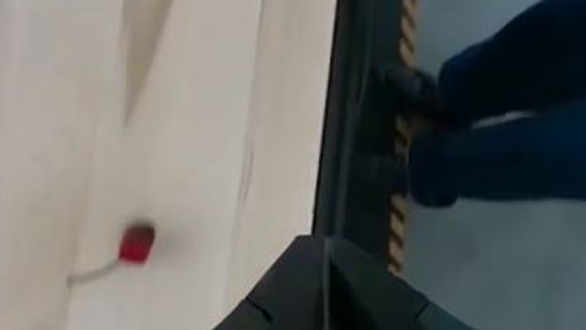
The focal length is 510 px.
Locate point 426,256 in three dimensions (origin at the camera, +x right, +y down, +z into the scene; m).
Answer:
(0.354, 0.245, 1.360)

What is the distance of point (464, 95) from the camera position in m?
1.211

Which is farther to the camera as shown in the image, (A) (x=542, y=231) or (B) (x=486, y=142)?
(A) (x=542, y=231)

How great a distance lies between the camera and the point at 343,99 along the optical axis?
1.127 feet

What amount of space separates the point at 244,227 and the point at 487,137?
2.948ft

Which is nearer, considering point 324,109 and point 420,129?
point 324,109

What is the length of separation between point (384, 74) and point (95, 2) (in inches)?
42.80

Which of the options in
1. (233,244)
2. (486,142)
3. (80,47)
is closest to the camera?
(80,47)

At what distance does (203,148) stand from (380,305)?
0.810ft

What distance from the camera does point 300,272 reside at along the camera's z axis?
8.5 centimetres

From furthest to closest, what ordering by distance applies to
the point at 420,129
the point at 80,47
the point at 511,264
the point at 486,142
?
the point at 511,264
the point at 420,129
the point at 486,142
the point at 80,47

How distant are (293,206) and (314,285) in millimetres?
249

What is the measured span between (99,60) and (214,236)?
123 mm

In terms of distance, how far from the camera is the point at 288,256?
0.093 meters

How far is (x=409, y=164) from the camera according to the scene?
4.300 feet

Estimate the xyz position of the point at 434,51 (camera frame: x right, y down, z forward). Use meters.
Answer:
(0.378, -0.305, 1.379)

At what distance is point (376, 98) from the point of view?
51.05 inches

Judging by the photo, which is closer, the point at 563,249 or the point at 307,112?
the point at 307,112

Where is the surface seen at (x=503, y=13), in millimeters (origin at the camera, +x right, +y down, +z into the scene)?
(600, -432, 1467)

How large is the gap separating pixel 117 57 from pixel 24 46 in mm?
48

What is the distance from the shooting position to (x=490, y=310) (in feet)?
4.710

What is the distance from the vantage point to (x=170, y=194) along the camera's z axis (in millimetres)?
302

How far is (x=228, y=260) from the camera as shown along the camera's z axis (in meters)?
0.314
